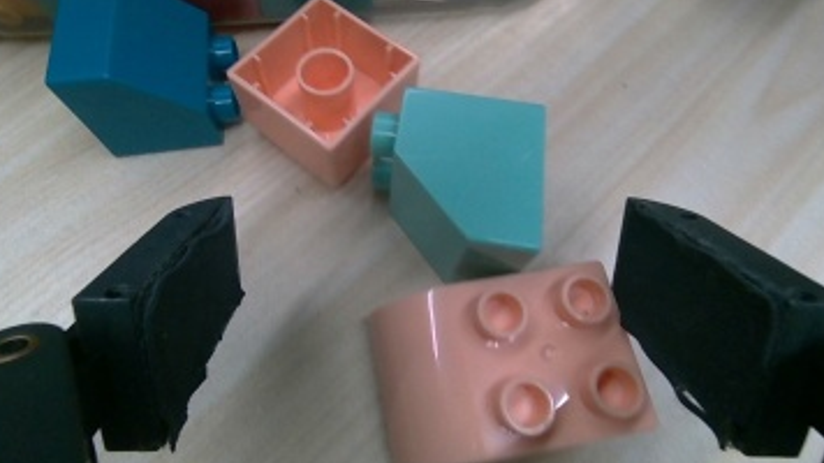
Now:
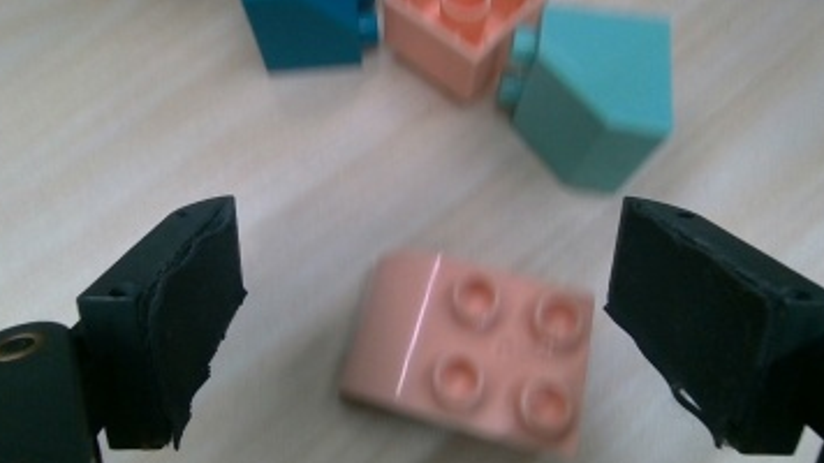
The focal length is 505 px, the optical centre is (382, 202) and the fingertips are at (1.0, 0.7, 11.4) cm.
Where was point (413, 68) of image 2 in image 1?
[276, 144]
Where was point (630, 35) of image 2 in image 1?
[499, 125]
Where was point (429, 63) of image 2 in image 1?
[289, 145]
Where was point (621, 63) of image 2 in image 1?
[487, 161]
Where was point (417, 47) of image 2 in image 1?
[275, 128]
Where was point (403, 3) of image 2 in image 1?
[250, 86]
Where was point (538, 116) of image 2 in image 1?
[408, 211]
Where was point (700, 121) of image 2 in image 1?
[595, 196]
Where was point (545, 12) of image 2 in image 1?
[404, 99]
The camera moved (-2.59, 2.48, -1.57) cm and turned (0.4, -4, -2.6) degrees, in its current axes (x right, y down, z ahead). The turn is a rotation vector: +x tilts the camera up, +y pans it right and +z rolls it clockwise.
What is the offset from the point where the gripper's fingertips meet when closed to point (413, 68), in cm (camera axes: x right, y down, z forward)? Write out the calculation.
Match in image 1: (276, 144)
Lens distortion: small
Without the rotation = (276, 144) rotated by (-0.4, 4, 2.6) degrees = (315, 144)
Disparity in x = 315 - 413 = -98 px
Pixels from centre = 315 - 382 = -67 px
Depth = (focal length * move right - pixels from centre * move ahead) / disparity = (505 * (-2.59) - (-67) * (-1.57)) / (-98) = (-1307.95 - 105.19) / (-98) = -1413.14 / (-98) = 14.4 cm
Right of the camera = (x - centre x) * depth / focal length = (413 - 382) * 14.4 / 505 = 0.9 cm
Down from the camera = (y - centre y) * depth / focal length = (68 - 202) * 14.4 / 505 = -3.8 cm
From the fingertips = (right, down, depth) - fingertips = (0.9, -3.8, 14.4) - (1.0, 0.7, 11.4) = (-0.1, -4.5, 3.0) cm
Between the fingers? no
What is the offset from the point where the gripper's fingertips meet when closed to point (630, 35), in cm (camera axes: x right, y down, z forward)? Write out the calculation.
Match in image 1: (499, 125)
Lens distortion: small
Without the rotation = (499, 125) rotated by (-0.4, 4, 2.6) degrees = (540, 133)
Disparity in y = 133 - 35 = 98 px
Pixels from centre = 133 - 202 = -69 px
Depth = (focal length * move down - pixels from centre * move ahead) / disparity = (505 * 2.48 - (-69) * (-1.57)) / 98 = (1252.4 - 108.33) / 98 = 1144.07 / 98 = 11.7 cm
Right of the camera = (x - centre x) * depth / focal length = (630 - 382) * 11.7 / 505 = 5.7 cm
Down from the camera = (y - centre y) * depth / focal length = (35 - 202) * 11.7 / 505 = -3.9 cm
From the fingertips = (right, down, depth) - fingertips = (5.7, -3.9, 11.7) - (1.0, 0.7, 11.4) = (4.7, -4.6, 0.3) cm
Between the fingers? no
